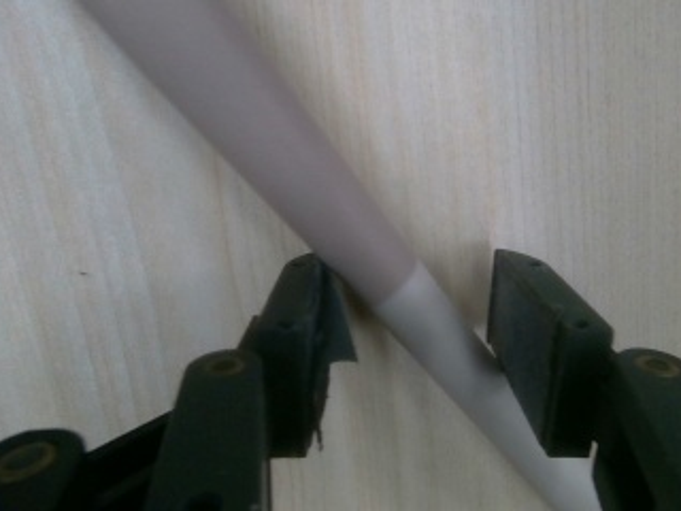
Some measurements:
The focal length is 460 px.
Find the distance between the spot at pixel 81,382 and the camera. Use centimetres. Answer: 12.6 centimetres
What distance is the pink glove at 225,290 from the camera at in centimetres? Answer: I can't find the pink glove in this picture.
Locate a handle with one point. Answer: 343,224
